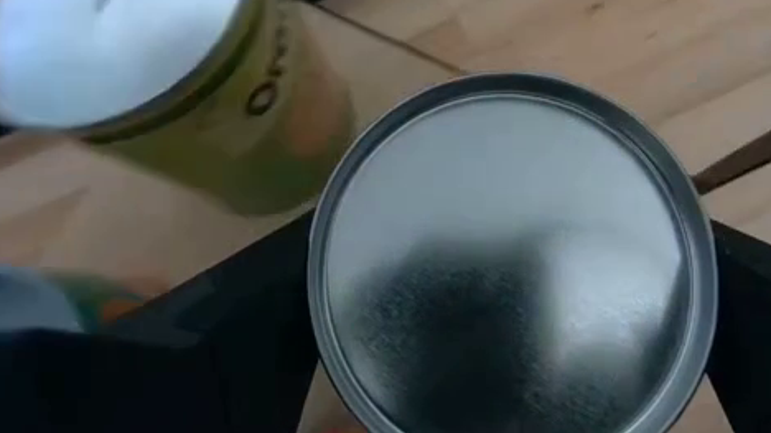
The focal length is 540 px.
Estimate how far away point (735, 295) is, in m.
0.08
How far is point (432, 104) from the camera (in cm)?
9.7
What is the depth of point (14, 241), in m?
0.24
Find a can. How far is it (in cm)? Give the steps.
Pixel: (513, 256)
Opposite edges: (310, 256), (714, 256)
Apparent span = 714 - 310 = 404 px
Actual span ≈ 6.6 cm
Distance from the camera = focal length · actual span / apparent span = 540 · 6.6 / 404 = 8.8 cm
